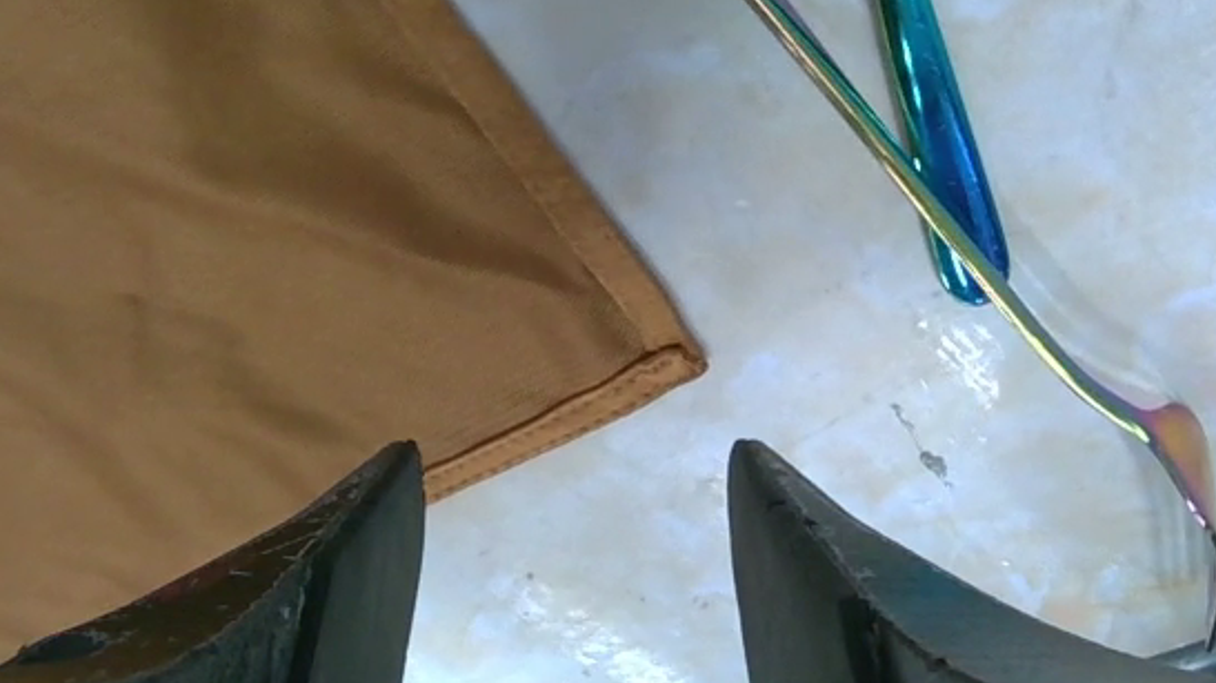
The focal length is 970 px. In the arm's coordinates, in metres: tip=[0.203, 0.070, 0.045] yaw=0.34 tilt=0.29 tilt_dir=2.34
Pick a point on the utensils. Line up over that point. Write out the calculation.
Utensils: at (914, 116)
Spot straight below the gripper: (601, 327)
Gap right in the picture ≈ 0.048 m
Gap up in the picture ≈ 0.046 m
Picture right, in the arm's axes = (cos(yaw), sin(yaw)) = (cos(0.34), sin(0.34)) = (0.943, 0.333)
Picture up, in the arm's axes = (-sin(yaw), cos(yaw)) = (-0.333, 0.943)
Move = gap right × picture right + gap up × picture up = 0.048 × (0.943, 0.333) + 0.046 × (-0.333, 0.943) = (0.030, 0.059) m
New position = tip + move = (0.203, 0.070) + (0.030, 0.059) = (0.233, 0.129) m
Length of the move = √(0.030² + 0.059²) = 0.066 m
Lined up before the move (within 0.02 m)? 0.066 ≥ 0.02, so no
